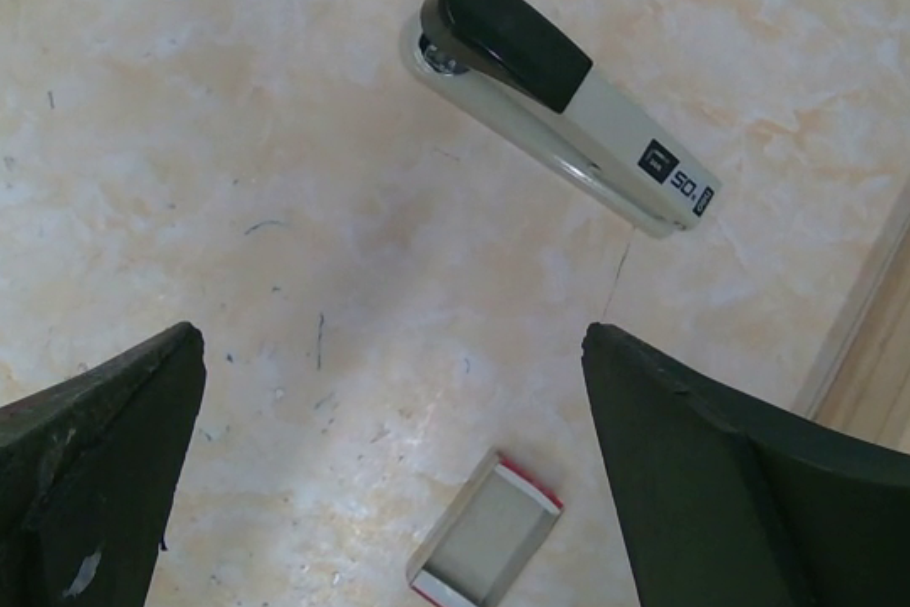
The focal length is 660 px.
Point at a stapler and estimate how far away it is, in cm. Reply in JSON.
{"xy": [476, 42], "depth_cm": 24.1}
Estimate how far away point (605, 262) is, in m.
0.31
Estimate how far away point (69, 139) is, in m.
0.28
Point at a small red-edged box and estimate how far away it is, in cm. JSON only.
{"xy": [503, 515], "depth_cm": 29.4}
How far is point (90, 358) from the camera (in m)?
0.28
